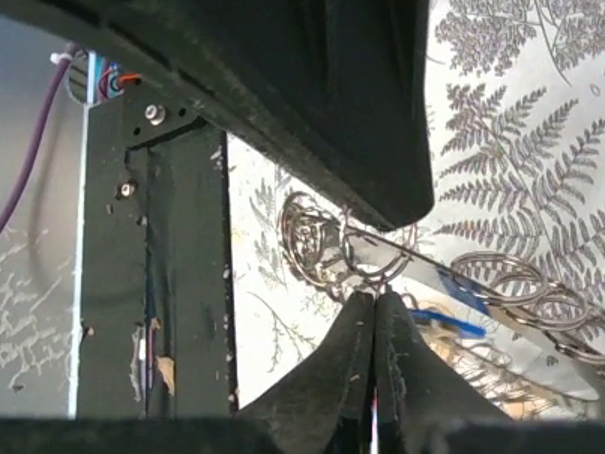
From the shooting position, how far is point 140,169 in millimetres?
456

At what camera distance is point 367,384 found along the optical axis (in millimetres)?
95

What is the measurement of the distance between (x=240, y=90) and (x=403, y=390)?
58 millimetres

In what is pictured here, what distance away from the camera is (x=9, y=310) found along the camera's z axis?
494 mm

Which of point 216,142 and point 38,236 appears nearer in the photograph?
point 216,142

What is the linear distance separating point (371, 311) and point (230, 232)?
28.1 centimetres

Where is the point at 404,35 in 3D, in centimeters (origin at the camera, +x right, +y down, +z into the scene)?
(2.1, -3.9, 13.2)

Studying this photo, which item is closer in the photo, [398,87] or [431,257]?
[398,87]

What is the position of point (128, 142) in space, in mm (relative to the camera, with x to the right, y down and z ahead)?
(-118, -59, 464)

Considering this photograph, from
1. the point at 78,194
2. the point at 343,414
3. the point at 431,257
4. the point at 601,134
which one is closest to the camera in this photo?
the point at 343,414

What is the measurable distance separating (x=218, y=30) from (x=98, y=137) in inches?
16.10

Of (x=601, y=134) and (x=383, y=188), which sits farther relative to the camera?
(x=601, y=134)

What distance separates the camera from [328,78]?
12.3 centimetres

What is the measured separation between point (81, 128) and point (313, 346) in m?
0.269

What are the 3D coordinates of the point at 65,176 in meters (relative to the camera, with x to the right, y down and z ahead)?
(-0.173, -0.037, 0.502)

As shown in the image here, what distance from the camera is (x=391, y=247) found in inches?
13.11

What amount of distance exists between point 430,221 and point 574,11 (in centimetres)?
13.1

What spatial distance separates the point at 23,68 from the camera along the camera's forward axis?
57.5 centimetres

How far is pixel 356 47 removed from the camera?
128mm

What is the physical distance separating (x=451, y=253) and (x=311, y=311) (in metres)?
0.084

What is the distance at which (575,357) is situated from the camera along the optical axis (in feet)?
0.879

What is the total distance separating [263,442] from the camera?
0.118 feet

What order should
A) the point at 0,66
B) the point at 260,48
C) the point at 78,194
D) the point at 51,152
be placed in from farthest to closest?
the point at 0,66
the point at 51,152
the point at 78,194
the point at 260,48
